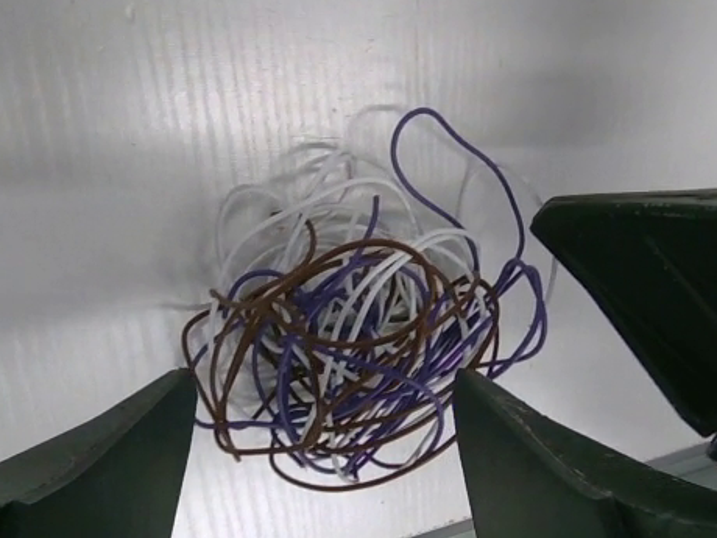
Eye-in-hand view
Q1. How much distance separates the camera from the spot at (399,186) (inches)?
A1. 8.4 in

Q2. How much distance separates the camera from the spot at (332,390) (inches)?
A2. 7.6 in

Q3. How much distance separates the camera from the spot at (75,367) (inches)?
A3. 7.3 in

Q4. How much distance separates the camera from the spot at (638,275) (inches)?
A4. 7.1 in

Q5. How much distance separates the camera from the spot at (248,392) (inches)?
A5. 8.4 in

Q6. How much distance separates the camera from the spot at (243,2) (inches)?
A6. 7.1 in

